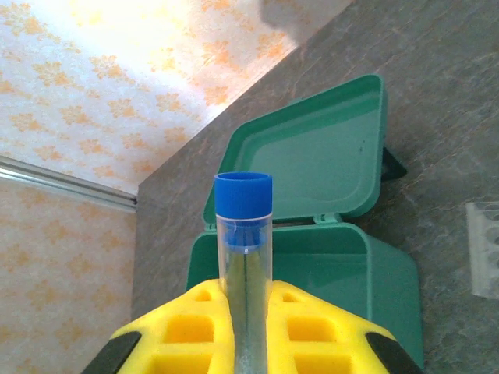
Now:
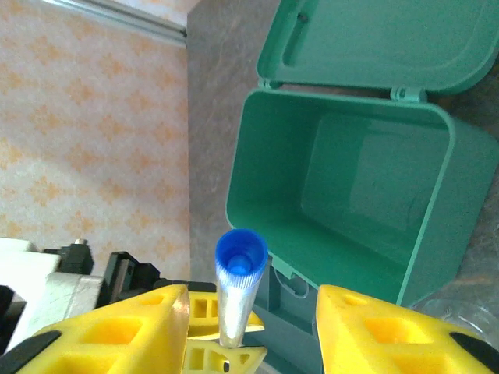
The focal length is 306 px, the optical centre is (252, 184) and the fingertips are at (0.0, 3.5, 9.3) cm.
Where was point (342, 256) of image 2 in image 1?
out of view
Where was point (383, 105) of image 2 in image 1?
[310, 229]
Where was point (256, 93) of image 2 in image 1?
[204, 236]
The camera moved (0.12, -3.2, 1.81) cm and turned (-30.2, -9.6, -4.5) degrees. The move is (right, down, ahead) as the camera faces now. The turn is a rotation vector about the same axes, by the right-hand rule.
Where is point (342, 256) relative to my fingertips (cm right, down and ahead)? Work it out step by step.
Match in image 1: out of view, so can't triangulate
Estimated depth ≈ 32.1 cm
Right of the camera = (x − centre x) × depth / focal length = (342 − 252) × 32.1 / 306 = 9.4 cm
Down from the camera = (y − centre y) × depth / focal length = (256 − 184) × 32.1 / 306 = 7.6 cm
Offset = (right, down, depth) − fingertips = (9.4, 7.6, 32.1) − (0.0, 3.5, 9.3) = (9.4, 4.1, 22.8) cm
Between the fingers? no
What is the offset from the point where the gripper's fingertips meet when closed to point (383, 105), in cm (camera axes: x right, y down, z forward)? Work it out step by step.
Match in image 1: (310, 229)
Lens distortion: small
With the camera's turn undone = (310, 229) rotated by (30.2, 9.6, 4.5) degrees = (375, 67)
Disparity in y = 67 − 105 = -38 px
Pixels from centre = 67 − 184 = -117 px
Depth = (focal length × move down − pixels from centre × move ahead) / disparity = (306 × (-3.2) − (-117) × 1.81) / (-38) = (-979.2 − (-211.77)) / (-38) = -767.43 / (-38) = 20.2 cm
Right of the camera = (x − centre x) × depth / focal length = (383 − 252) × 20.2 / 306 = 8.6 cm
Down from the camera = (y − centre y) × depth / focal length = (105 − 184) × 20.2 / 306 = -5.2 cm
Offset = (right, down, depth) − fingertips = (8.6, -5.2, 20.2) − (0.0, 3.5, 9.3) = (8.6, -8.7, 10.9) cm
Between the fingers? no
